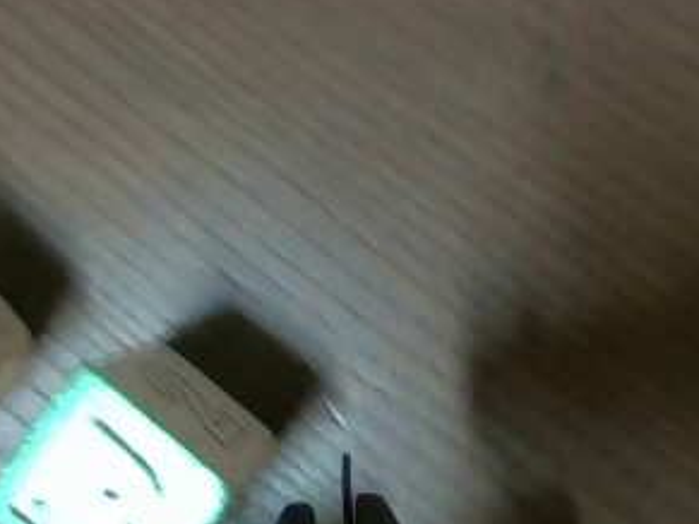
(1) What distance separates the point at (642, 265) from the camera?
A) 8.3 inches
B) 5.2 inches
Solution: B
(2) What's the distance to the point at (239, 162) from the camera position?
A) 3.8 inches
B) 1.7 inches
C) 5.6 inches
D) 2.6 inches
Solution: C
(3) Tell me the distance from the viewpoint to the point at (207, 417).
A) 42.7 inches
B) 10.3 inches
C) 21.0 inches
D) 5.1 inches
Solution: D
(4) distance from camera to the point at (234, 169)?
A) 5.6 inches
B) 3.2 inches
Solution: A
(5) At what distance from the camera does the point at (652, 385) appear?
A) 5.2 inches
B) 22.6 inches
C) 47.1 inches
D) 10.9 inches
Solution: A
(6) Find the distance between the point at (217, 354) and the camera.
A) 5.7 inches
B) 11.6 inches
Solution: A
